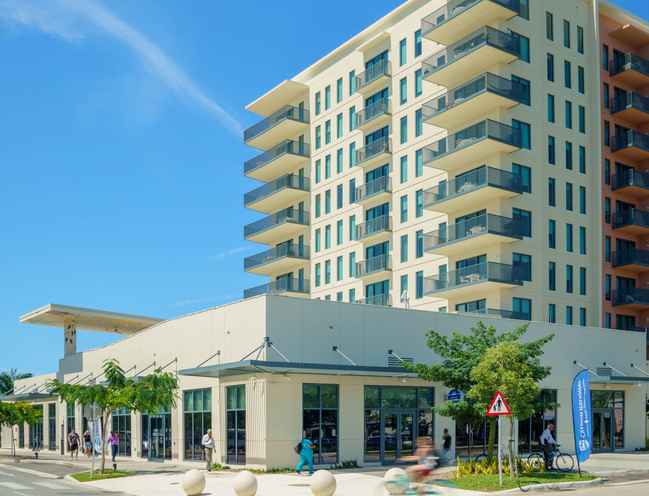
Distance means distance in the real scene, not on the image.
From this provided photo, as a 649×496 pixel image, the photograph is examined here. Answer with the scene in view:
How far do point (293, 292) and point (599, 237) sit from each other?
77.7 feet

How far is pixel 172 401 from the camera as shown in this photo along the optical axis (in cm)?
3798

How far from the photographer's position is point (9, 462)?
46629 millimetres

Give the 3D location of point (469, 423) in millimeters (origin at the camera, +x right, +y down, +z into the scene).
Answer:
(6138, 7409, 31662)

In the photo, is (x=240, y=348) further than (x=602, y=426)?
No

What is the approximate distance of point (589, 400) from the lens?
27.6 m

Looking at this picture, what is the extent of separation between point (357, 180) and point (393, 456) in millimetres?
25362

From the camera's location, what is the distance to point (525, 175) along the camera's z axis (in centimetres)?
4504

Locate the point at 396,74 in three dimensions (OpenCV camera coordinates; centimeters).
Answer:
(498, -1194, 5133)

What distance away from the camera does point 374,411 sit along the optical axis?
1323 inches

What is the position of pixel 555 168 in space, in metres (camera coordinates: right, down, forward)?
(14.63, -5.06, 47.08)

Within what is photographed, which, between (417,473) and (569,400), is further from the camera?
(569,400)

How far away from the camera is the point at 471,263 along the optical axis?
45486 millimetres

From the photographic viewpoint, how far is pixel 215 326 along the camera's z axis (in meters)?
36.1

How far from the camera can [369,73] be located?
53094mm

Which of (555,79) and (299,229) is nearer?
(555,79)

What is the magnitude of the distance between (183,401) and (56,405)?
2856 centimetres

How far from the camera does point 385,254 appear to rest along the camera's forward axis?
51.4 metres

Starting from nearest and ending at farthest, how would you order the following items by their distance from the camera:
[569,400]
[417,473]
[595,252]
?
[417,473], [569,400], [595,252]

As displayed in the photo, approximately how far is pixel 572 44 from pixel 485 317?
69.4 ft

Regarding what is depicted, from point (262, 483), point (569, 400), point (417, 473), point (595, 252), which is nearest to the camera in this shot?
point (417, 473)

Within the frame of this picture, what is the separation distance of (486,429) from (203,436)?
1258 centimetres

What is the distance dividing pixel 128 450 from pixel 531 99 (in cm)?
3273
